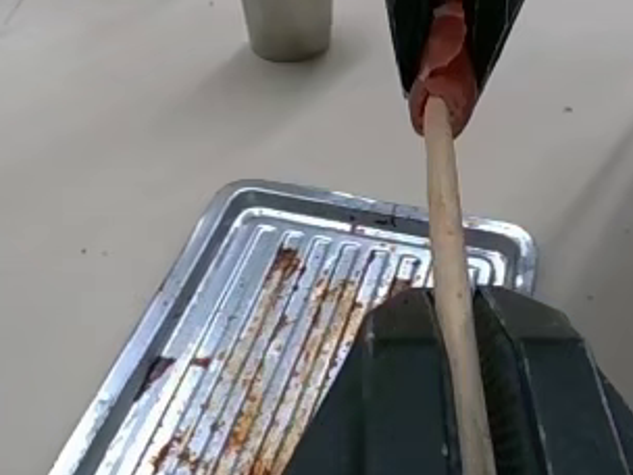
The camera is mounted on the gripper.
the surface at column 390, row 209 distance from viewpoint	35.3 centimetres
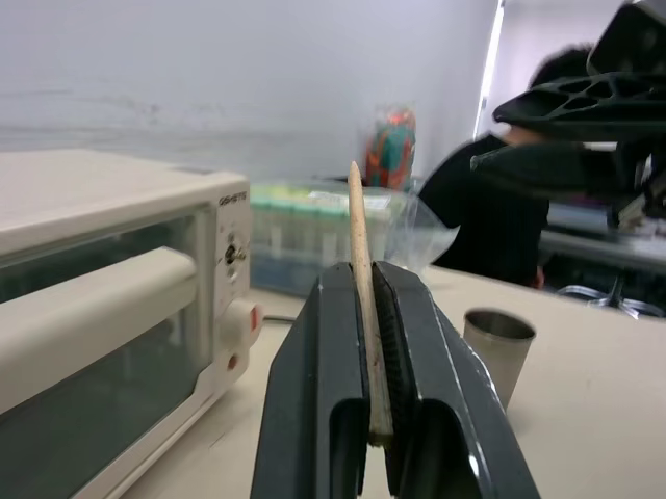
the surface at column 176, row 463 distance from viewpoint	28.4 centimetres
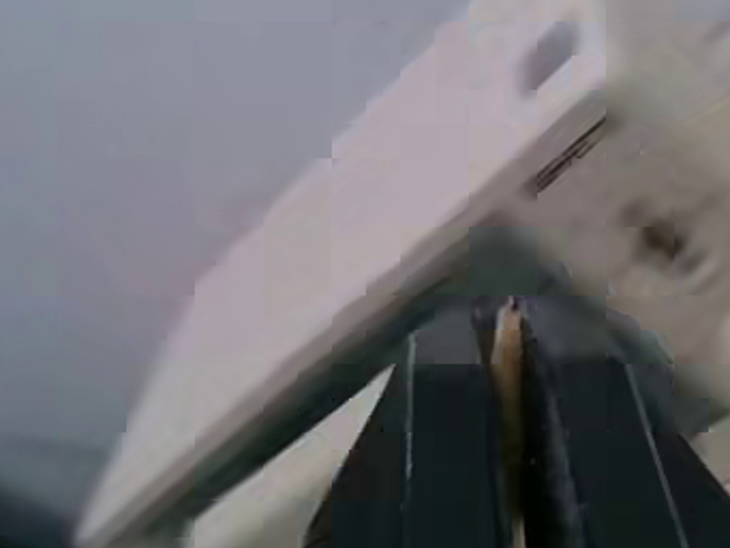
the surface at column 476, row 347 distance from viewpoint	8.3 centimetres
